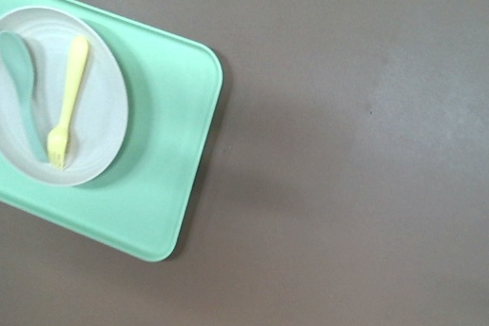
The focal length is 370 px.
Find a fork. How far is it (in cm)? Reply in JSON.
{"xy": [57, 142], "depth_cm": 43.8}
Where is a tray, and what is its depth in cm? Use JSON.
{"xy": [131, 208], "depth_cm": 46.0}
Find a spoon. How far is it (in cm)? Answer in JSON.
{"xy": [15, 54], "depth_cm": 41.8}
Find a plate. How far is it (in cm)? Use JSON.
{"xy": [48, 29], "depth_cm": 41.4}
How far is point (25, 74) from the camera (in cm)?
42.6
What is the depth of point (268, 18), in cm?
37.7
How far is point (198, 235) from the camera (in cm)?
45.6
